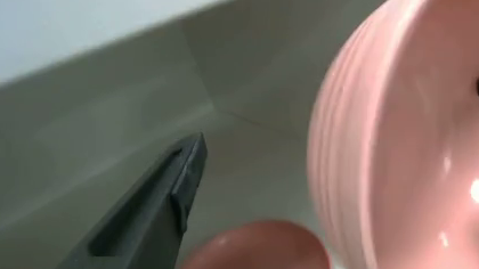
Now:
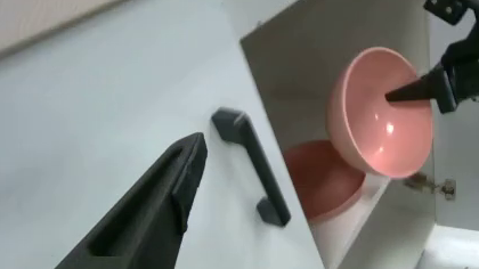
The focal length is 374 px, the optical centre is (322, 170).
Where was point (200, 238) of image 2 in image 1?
out of view
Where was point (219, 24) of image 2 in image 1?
out of view
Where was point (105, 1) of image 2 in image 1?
out of view
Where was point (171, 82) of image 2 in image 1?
out of view
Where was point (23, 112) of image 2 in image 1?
out of view
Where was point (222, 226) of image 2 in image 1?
out of view
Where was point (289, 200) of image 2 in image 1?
out of view
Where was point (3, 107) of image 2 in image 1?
out of view
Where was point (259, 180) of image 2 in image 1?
out of view
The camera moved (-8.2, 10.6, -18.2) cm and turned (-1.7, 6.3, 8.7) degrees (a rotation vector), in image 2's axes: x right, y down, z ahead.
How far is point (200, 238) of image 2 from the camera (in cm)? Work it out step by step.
Same point in image 1: out of view, so can't triangulate
Estimated depth ≈ 22.0 cm
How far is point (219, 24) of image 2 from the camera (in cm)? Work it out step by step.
Same point in image 1: out of view, so can't triangulate
Estimated depth ≈ 20.0 cm
